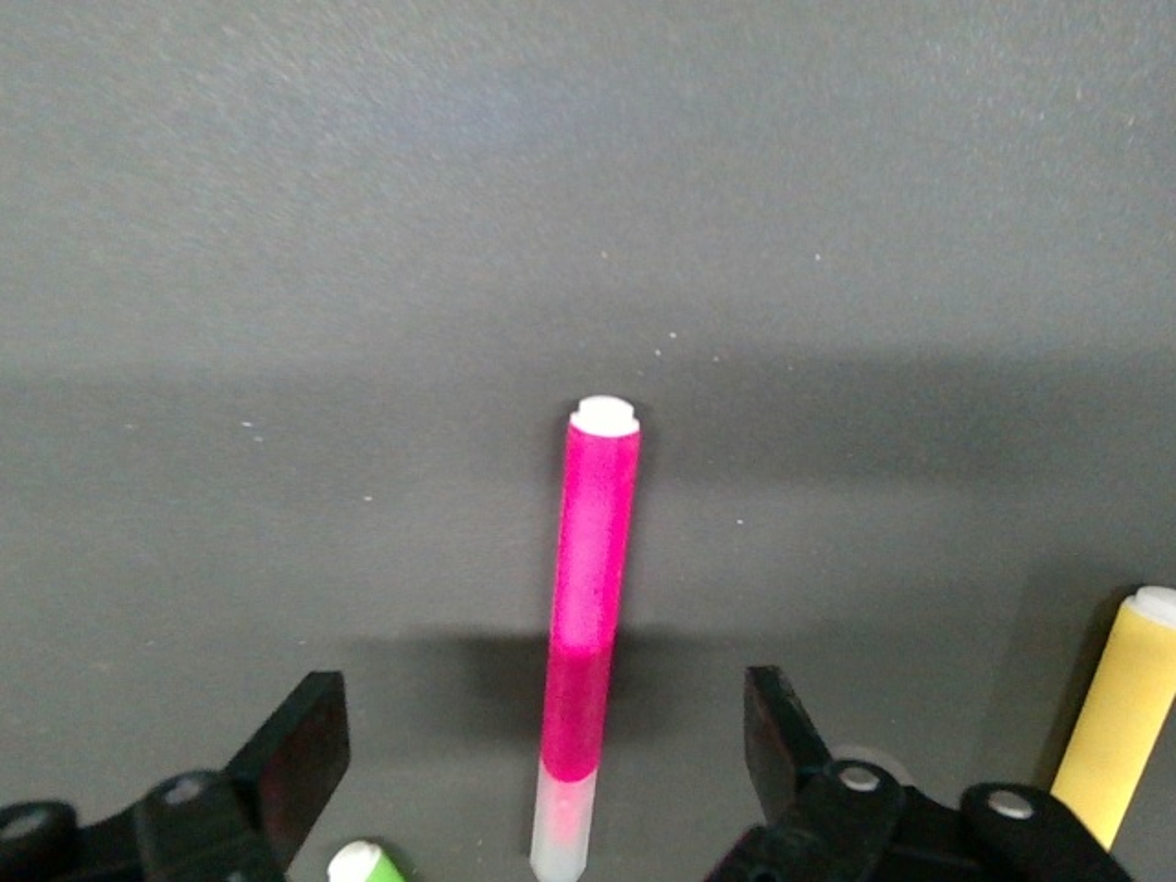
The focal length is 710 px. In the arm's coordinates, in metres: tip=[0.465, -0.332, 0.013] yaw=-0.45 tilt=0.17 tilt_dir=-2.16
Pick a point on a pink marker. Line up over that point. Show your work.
Pink marker: pixel (592, 623)
Going straight down, the gripper lands at: (552, 690)
Error right in the picture ~ 0.010 m
Error up in the picture ~ 0.019 m
Picture right, in the arm's axes = (cos(yaw), sin(yaw)) = (cos(-0.45), sin(-0.45)) = (0.900, -0.435)
Picture up, in the arm's axes = (-sin(yaw), cos(yaw)) = (0.435, 0.900)
Move = error right * picture right + error up * picture up = 0.010 * (0.900, -0.435) + 0.019 * (0.435, 0.900) = (0.017, 0.013) m
Target = tip + move = (0.465, -0.332) + (0.017, 0.013) = (0.482, -0.319) m
Length of the move = sqrt(0.017**2 + 0.013**2) = 0.021 m
Already lined up (within 0.02 m)? 0.021 >= 0.02, so no
